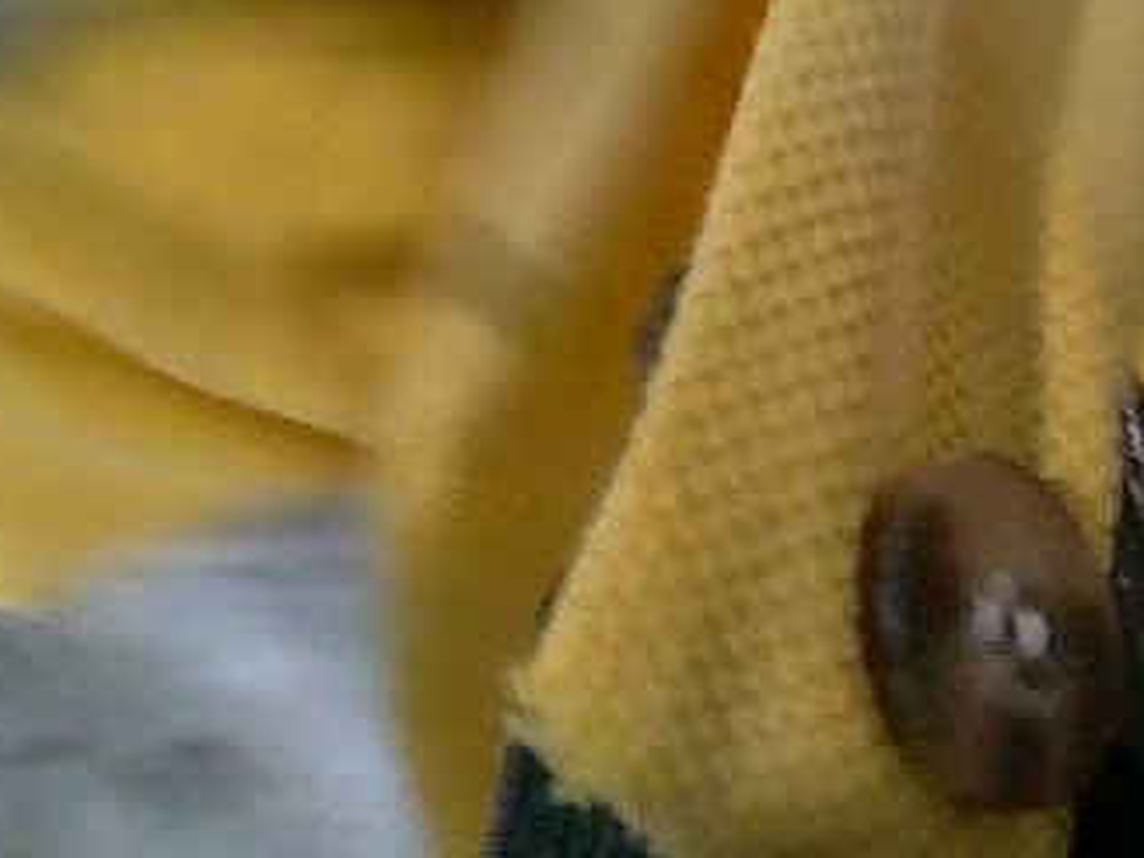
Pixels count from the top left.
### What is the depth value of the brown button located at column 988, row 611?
About 6.1 centimetres from the camera.

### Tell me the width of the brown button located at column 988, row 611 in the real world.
Around 1.1 centimetres across.

